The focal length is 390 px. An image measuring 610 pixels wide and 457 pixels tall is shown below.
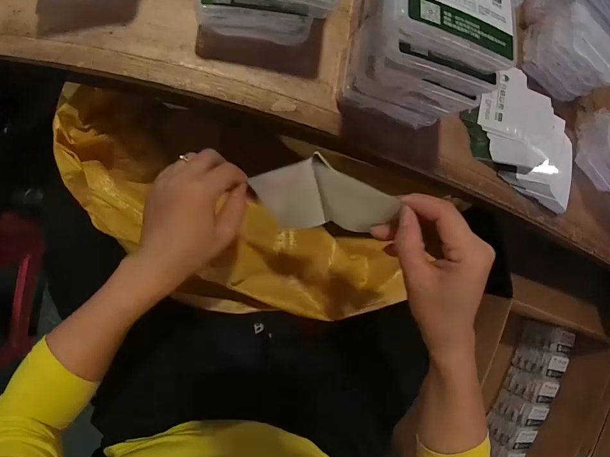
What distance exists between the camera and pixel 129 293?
0.260 metres

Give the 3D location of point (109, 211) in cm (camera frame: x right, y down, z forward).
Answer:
(-19.1, -1.8, 35.4)

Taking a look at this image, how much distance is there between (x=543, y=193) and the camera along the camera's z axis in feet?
1.158

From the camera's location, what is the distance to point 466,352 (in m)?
0.257

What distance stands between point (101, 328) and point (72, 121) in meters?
0.198

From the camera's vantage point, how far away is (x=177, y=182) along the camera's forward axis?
10.54 inches

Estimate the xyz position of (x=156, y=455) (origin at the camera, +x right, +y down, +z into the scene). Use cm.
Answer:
(-14.3, 23.1, 32.9)

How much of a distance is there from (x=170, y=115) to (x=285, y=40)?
0.360 metres

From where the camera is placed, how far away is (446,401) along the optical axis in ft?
0.884

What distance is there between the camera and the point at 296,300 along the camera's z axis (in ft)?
1.465

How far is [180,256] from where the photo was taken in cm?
26.4

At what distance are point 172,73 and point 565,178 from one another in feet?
1.302

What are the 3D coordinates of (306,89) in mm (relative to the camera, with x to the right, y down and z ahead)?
(3, -112, 303)

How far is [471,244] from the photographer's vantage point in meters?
0.232

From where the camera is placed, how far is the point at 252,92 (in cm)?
29.2
